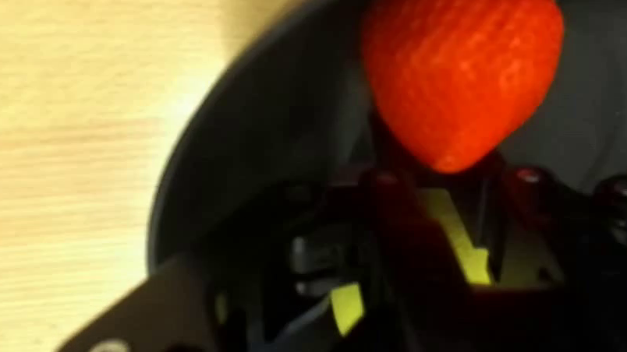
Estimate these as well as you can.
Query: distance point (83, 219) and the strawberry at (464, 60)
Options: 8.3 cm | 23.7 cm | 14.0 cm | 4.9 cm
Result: 14.0 cm
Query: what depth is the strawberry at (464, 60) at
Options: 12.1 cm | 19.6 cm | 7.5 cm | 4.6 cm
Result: 12.1 cm
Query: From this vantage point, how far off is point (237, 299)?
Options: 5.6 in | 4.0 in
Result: 4.0 in
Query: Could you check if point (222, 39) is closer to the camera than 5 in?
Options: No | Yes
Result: No
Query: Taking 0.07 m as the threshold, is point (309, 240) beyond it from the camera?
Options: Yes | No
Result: Yes
